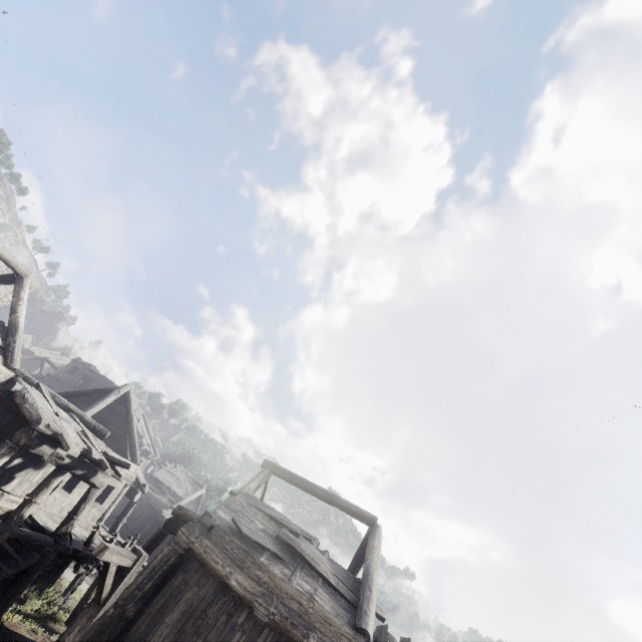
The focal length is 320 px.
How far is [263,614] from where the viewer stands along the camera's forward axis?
7.19 m

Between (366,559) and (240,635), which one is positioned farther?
(366,559)

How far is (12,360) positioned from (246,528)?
940 cm

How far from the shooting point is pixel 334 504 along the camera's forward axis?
12562 millimetres

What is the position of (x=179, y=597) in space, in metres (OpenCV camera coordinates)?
(-3.26, 6.35, 7.38)

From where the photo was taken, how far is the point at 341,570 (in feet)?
30.9

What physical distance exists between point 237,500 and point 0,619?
9390 millimetres

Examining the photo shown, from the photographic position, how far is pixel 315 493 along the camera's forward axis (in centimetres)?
1284

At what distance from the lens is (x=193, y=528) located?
820cm

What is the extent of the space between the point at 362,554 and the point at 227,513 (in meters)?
6.38

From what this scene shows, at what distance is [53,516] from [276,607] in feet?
39.8

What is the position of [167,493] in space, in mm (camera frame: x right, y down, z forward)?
(-13948, 15584, 29078)

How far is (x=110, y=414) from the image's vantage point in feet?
63.2

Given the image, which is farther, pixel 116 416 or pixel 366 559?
pixel 116 416

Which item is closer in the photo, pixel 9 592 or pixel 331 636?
pixel 331 636

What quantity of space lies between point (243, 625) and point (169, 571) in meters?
2.09

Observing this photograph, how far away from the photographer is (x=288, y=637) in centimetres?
703

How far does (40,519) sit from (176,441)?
71787 millimetres

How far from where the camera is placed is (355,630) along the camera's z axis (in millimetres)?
7277

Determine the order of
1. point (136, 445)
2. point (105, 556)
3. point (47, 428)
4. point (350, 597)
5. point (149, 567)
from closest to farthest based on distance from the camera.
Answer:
point (105, 556), point (149, 567), point (350, 597), point (47, 428), point (136, 445)

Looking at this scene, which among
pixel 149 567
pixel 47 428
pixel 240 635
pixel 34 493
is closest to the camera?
pixel 240 635

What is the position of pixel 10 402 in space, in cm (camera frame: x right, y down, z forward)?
(-1022, 269, 1057)

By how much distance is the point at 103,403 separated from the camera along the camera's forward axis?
17.7 m
